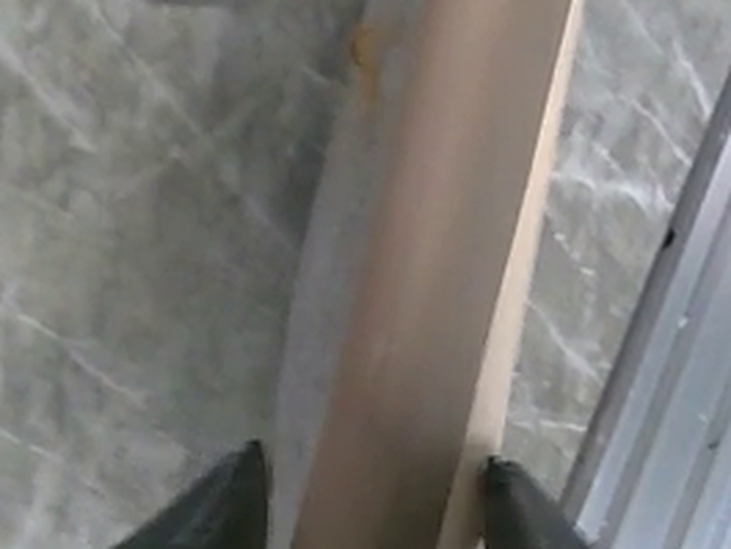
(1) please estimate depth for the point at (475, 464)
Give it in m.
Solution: The point at (475, 464) sits about 0.133 m away.
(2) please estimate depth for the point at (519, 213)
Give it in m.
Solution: The point at (519, 213) sits about 0.123 m away.
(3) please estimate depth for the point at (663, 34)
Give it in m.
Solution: The point at (663, 34) sits about 0.405 m away.
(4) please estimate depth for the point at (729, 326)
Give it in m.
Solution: The point at (729, 326) sits about 0.411 m away.
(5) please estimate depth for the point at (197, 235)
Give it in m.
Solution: The point at (197, 235) sits about 0.345 m away.
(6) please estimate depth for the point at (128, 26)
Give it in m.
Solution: The point at (128, 26) sits about 0.340 m away.
